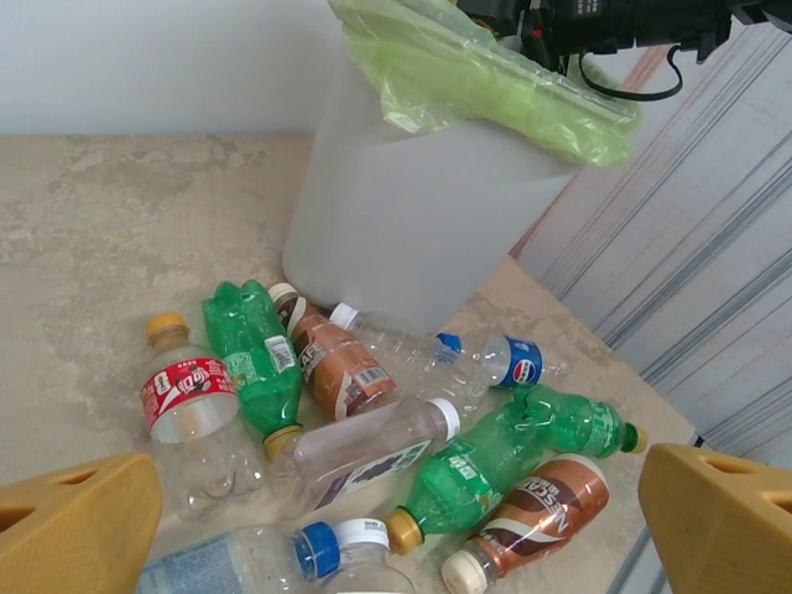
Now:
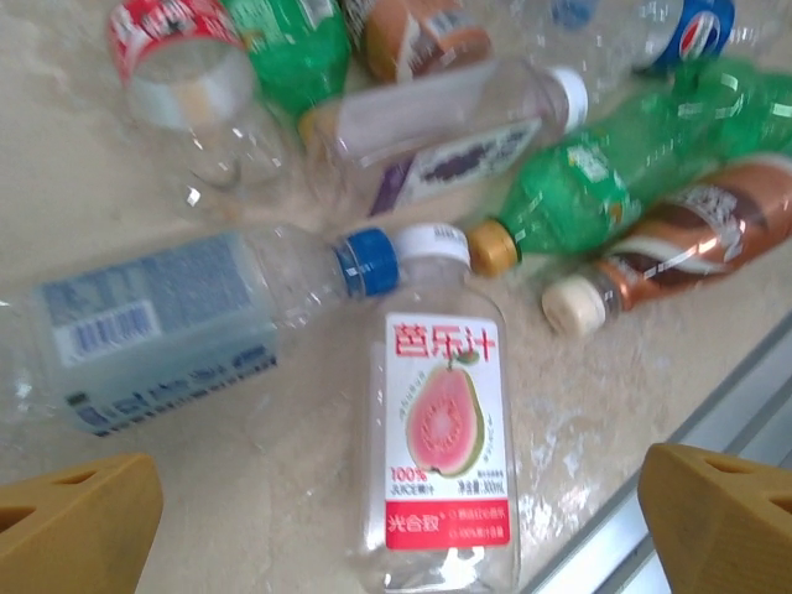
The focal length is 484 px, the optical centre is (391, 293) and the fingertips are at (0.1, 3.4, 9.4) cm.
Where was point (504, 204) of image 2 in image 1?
[409, 496]
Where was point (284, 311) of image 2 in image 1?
out of view
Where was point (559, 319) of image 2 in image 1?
[455, 587]
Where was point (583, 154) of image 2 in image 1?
[459, 462]
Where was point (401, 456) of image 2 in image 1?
out of view
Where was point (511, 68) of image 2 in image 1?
[411, 405]
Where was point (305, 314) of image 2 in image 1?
out of view
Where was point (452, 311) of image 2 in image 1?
[377, 587]
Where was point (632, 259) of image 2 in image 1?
[499, 536]
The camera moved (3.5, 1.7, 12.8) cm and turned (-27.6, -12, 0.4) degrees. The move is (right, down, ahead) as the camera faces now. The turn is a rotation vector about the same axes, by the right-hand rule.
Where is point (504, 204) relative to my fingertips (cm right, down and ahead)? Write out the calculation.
Match in image 1: (409, 496)
Lens distortion: small
With the camera's turn undone = (409, 496) rotated by (27.6, 12, -0.4) degrees = (510, 253)
Shift in y = 253 − 204 = 49 px
Pixels from centre = 253 − 293 = -40 px
Depth = (focal length × move down − pixels from centre × move ahead) ÷ shift = (484 × 1.7 − (-40) × 12.8) ÷ 49 = (822.8 − (-512)) ÷ 49 = 1334.8 ÷ 49 = 27.2 cm
Right of the camera = (x − centre x) × depth ÷ focal length = (504 − 391) × 27.2 ÷ 484 = 6.4 cm
Down from the camera = (y − centre y) × depth ÷ focal length = (204 − 293) × 27.2 ÷ 484 = -5.0 cm
From the fingertips = (right, down, depth) − fingertips = (6.4, -5.0, 27.2) − (0.1, 3.4, 9.4) = (6.3, -8.4, 17.8) cm
Would closing now pinch that exact spot? no
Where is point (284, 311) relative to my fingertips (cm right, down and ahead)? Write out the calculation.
Match in image 1: out of view, so can't triangulate
Depth by eye ≈ 18.9 cm
Right of the camera = (x − centre x) × depth ÷ focal length = (284 − 391) × 18.9 ÷ 484 = -4.2 cm
Down from the camera = (y − centre y) × depth ÷ focal length = (311 − 293) × 18.9 ÷ 484 = 0.7 cm
From the fingertips = (right, down, depth) − fingertips = (-4.2, 0.7, 18.9) − (0.1, 3.4, 9.4) = (-4.3, -2.7, 9.5) cm
Would closing now pinch that exact spot? no
